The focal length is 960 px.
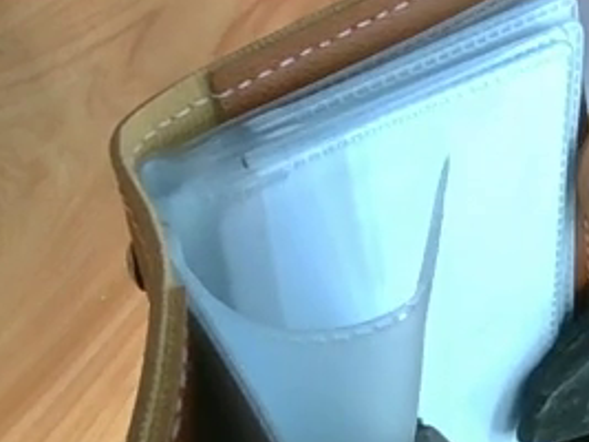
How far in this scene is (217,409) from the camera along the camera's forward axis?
9.8 cm

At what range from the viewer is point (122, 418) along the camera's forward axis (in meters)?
0.304

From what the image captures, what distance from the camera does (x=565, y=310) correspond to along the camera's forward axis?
163 mm

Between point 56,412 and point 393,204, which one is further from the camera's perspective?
point 56,412

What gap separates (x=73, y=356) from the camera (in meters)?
0.291

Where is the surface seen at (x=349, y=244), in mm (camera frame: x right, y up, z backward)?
(7, -3, -122)

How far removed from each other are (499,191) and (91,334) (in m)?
0.190

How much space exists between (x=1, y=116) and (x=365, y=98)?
0.616ft

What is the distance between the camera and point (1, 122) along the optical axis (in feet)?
0.928

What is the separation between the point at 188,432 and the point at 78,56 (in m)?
0.237

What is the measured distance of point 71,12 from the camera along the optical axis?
311 millimetres

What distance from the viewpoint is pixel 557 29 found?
0.431ft

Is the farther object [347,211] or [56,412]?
[56,412]

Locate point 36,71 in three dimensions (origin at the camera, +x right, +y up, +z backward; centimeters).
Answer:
(-7.8, 4.4, -29.6)

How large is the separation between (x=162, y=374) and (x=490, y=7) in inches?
2.74

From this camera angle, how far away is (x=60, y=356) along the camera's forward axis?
0.287m

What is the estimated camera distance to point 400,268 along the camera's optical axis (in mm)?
128

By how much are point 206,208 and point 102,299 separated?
0.200 metres

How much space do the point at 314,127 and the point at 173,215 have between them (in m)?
0.020

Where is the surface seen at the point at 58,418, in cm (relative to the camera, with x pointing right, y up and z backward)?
(-7.1, -6.0, -28.4)
